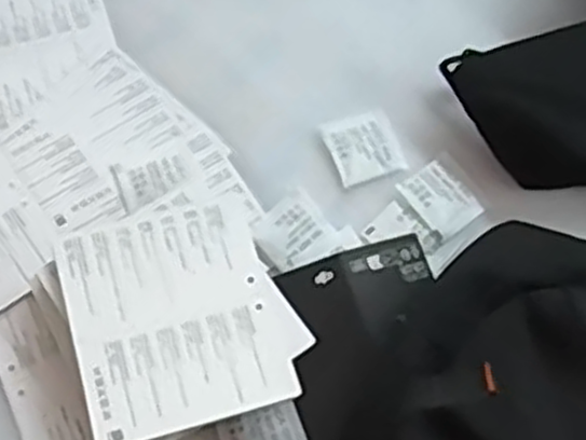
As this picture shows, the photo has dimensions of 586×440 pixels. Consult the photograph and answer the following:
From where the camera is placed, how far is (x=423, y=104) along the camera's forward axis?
491 millimetres

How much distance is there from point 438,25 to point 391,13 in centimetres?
3.0

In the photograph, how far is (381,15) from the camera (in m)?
0.514

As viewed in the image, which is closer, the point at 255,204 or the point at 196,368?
the point at 196,368

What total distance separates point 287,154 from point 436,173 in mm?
84

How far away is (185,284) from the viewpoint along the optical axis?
383 millimetres

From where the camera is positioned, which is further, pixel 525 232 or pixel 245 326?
pixel 525 232

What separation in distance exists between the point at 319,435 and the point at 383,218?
0.399 feet

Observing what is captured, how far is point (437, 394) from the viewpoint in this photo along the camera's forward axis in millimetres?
353

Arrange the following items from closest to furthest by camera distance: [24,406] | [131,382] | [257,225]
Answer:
[131,382]
[24,406]
[257,225]

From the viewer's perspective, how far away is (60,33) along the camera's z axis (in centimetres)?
48.0

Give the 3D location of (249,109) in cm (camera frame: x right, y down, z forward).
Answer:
(-2.5, -6.4, 48.1)

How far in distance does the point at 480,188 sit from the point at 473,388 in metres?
0.154

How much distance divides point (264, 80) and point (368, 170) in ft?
0.276

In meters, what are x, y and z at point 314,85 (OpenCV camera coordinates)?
(0.013, -0.079, 0.491)

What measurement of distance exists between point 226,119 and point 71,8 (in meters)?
0.116

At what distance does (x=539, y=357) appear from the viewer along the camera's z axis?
14.52 inches

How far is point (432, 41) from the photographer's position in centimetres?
51.0

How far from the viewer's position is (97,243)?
38.5 centimetres

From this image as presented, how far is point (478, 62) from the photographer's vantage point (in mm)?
458

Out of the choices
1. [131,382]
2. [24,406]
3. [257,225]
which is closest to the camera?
[131,382]

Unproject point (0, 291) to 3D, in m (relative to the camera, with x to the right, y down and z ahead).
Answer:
(-0.148, 0.036, 0.416)

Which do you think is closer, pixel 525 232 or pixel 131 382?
pixel 131 382
